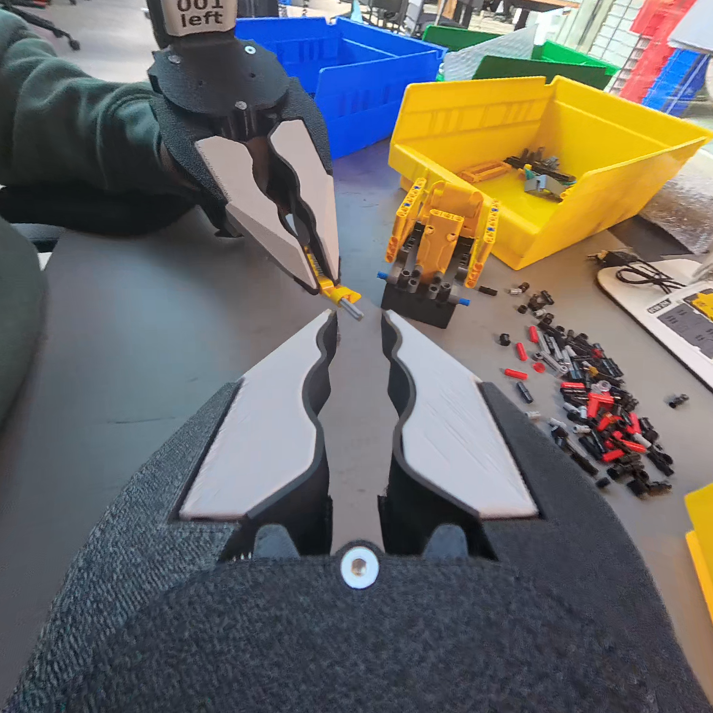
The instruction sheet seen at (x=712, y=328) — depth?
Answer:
Roughly 29.2 centimeters.
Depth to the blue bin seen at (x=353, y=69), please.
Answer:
Its depth is about 36.4 centimeters.
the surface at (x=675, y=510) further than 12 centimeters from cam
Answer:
Yes.
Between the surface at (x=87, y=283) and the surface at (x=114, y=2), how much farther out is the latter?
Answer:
The gap is 333.8 centimeters.
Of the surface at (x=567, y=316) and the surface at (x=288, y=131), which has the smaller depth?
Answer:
The surface at (x=288, y=131) is in front.
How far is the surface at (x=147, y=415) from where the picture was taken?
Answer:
Roughly 20.4 centimeters.
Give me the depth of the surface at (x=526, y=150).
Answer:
Maybe 50.5 centimeters.
